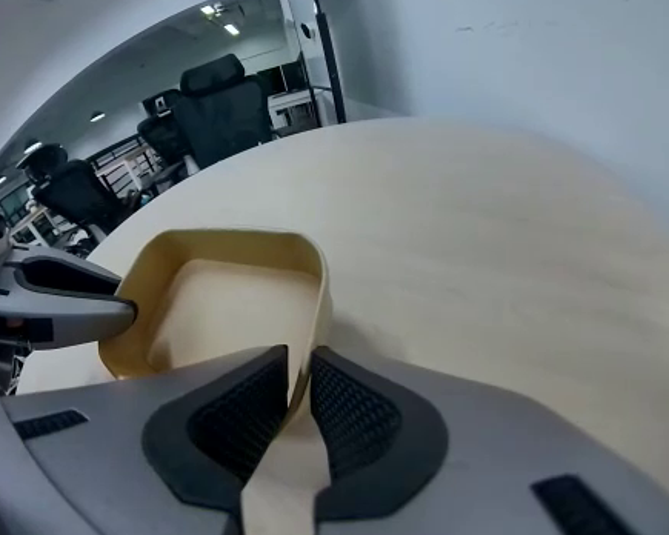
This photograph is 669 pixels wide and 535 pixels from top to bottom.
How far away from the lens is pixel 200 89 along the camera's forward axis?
0.835 meters

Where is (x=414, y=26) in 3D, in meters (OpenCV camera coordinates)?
(0.328, -0.851, 0.562)

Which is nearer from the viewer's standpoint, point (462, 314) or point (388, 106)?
point (462, 314)

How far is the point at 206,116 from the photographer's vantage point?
36.23 inches

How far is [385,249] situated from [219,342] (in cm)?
17.2

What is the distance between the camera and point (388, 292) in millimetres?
200

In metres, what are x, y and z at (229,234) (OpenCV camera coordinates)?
(-0.069, -0.021, 0.143)

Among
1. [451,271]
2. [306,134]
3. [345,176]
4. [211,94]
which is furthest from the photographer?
[211,94]

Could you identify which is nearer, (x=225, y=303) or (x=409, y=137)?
(x=225, y=303)

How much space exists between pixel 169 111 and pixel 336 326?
170.0 centimetres

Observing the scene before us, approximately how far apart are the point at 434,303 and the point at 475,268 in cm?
5.6

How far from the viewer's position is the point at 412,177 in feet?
1.068

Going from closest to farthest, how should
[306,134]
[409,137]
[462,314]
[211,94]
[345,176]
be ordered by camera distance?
[462,314] → [345,176] → [409,137] → [306,134] → [211,94]

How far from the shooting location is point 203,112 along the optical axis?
0.908 m

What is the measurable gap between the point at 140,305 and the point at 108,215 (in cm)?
132.2

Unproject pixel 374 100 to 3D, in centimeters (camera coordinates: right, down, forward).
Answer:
(27.5, -101.6, 120.6)

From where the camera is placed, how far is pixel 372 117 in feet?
4.347

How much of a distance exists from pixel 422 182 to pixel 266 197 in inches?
9.74

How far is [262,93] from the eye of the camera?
0.935 metres

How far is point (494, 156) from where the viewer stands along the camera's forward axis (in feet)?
1.079

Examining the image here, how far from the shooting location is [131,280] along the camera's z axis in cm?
13.4

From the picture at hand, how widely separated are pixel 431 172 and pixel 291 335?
12.34 inches

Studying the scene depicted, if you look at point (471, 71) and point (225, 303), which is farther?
point (471, 71)
